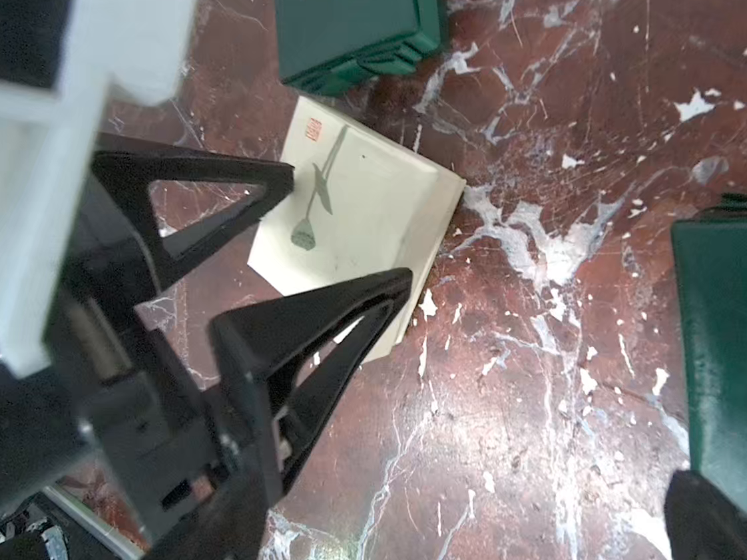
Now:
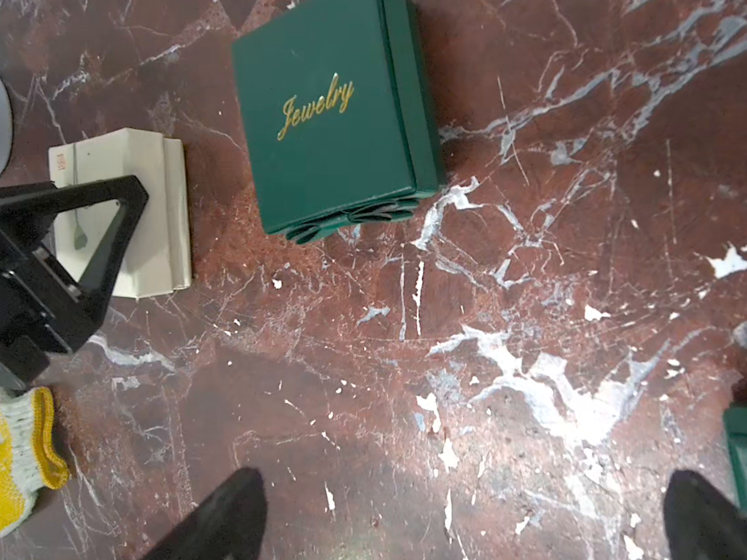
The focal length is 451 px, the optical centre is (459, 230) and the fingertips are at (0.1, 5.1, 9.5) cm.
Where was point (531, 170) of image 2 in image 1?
[525, 34]
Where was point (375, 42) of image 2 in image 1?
out of view
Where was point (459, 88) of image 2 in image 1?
out of view
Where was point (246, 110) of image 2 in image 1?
out of view
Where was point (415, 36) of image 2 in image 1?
out of view
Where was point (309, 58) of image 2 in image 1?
out of view
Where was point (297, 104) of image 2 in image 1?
out of view
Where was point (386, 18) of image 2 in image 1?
out of view
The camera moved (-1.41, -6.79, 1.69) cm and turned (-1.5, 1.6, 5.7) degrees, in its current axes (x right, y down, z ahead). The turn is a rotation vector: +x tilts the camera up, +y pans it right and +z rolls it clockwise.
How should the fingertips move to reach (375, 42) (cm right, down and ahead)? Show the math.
In image 1: out of view, so can't triangulate
Depth by eye ≈ 17.4 cm
Right of the camera ≈ -3.3 cm
Down from the camera ≈ -6.8 cm
From the fingertips = (right, down, depth) − fingertips = (-3.3, -6.8, 17.4) − (0.1, 5.1, 9.5) = (-3.4, -11.9, 7.9) cm
Would closing now pinch that exact spot? no
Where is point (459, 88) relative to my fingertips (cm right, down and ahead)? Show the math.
In image 1: out of view, so can't triangulate
Depth by eye ≈ 19.8 cm
Right of the camera ≈ 0.0 cm
Down from the camera ≈ -5.8 cm
From the fingertips = (right, down, depth) − fingertips = (0.0, -5.8, 19.8) − (0.1, 5.1, 9.5) = (-0.1, -10.9, 10.3) cm
Would closing now pinch that exact spot? no
